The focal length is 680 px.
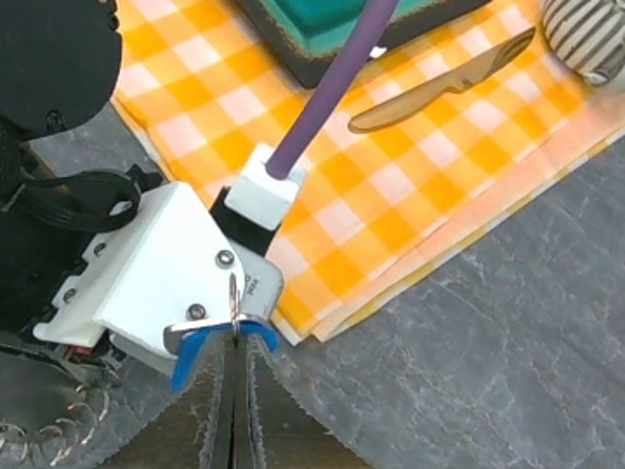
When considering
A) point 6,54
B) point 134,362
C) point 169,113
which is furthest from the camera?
point 169,113

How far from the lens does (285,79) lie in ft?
1.543

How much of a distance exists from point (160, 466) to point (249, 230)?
0.452ft

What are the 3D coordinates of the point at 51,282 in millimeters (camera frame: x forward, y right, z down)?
(217, -87, 16)

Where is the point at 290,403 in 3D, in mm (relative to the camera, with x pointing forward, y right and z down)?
(102, -3, 25)

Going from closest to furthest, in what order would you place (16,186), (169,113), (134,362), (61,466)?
(16,186) < (61,466) < (134,362) < (169,113)

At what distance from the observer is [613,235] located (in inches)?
20.30

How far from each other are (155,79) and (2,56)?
296mm

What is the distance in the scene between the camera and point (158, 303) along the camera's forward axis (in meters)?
0.190

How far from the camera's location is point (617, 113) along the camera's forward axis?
0.567 meters

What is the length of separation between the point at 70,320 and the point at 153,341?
3.0 centimetres

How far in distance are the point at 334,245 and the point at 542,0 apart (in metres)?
0.324

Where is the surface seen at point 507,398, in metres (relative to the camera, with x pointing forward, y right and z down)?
(0.426, 0.118, 0.101)

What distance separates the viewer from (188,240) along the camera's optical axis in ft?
0.646

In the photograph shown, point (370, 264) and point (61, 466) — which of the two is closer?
point (61, 466)

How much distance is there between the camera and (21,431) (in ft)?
1.063

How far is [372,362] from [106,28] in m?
0.283

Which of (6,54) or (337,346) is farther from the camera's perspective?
(337,346)

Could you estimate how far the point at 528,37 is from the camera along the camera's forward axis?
1.881 ft

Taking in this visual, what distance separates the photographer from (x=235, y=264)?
0.654 feet

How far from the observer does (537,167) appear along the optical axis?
509 mm

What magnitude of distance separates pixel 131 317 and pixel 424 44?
0.408 meters

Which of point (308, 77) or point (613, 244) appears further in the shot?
point (613, 244)
